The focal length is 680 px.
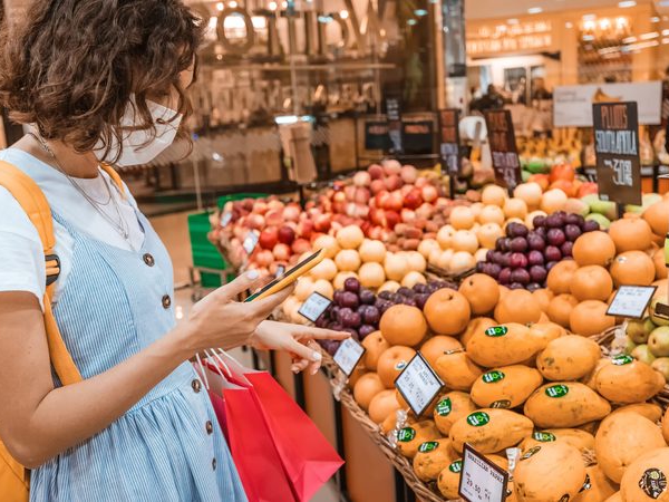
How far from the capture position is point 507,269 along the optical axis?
2.84 meters

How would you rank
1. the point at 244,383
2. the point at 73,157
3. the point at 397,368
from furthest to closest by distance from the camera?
the point at 397,368 → the point at 244,383 → the point at 73,157

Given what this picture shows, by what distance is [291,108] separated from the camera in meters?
9.28

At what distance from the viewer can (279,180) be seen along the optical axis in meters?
9.93

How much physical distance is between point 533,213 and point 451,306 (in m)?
1.52

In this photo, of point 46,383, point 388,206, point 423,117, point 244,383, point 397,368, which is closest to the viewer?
point 46,383

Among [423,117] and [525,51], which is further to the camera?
[525,51]

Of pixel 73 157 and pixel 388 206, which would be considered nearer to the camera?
pixel 73 157

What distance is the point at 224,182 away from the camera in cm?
913

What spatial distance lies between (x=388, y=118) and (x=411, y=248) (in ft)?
11.5

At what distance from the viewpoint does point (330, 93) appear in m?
9.73

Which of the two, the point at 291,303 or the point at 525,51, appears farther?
the point at 525,51

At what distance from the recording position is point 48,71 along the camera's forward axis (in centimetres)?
109

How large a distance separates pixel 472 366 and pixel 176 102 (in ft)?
3.71

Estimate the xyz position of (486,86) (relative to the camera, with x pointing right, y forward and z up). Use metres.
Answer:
(2.33, 10.40, 2.52)

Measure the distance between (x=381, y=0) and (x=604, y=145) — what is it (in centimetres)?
781

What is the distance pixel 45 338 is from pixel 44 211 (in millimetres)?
215

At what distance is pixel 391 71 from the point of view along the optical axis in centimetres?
1035

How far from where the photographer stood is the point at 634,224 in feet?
8.30

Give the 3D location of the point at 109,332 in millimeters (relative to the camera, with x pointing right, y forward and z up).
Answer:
(-392, 1185, -143)

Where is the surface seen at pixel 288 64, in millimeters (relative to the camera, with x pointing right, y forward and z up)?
(-621, 9108, 2506)

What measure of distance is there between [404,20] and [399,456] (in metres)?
9.37

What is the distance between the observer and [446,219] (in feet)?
13.0
